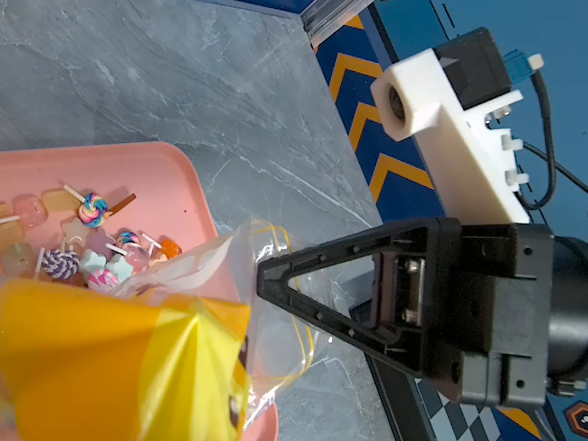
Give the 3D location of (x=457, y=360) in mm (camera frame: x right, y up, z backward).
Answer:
(59, -51, -196)

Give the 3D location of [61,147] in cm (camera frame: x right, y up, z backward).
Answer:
(-18.5, 5.5, -32.2)

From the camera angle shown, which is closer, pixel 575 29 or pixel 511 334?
pixel 511 334

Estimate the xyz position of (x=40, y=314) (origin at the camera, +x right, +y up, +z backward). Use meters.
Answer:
(-0.047, -0.017, -0.074)

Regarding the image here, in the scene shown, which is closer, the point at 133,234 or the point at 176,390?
the point at 176,390

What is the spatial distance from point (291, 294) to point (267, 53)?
0.442 metres

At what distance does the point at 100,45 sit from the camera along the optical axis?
1.268ft

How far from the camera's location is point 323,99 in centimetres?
66.2

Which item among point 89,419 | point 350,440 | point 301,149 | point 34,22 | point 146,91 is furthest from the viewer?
point 301,149

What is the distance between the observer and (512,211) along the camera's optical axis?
0.219 m

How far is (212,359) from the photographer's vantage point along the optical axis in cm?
7.8

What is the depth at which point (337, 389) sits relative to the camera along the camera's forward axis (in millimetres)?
482

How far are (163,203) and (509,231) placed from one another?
0.872 feet

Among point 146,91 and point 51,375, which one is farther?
point 146,91

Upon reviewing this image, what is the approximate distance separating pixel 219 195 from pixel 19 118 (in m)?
0.199

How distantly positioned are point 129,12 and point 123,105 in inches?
4.33

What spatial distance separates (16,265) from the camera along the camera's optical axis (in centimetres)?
26.3

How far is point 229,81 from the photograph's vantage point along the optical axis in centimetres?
51.5

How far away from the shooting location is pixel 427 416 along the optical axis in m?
0.521

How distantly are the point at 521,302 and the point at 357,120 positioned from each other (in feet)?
1.919

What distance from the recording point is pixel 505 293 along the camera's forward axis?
0.193m

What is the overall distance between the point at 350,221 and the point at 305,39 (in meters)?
0.265

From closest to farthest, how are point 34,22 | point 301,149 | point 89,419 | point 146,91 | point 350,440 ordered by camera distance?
point 89,419 → point 34,22 → point 146,91 → point 350,440 → point 301,149
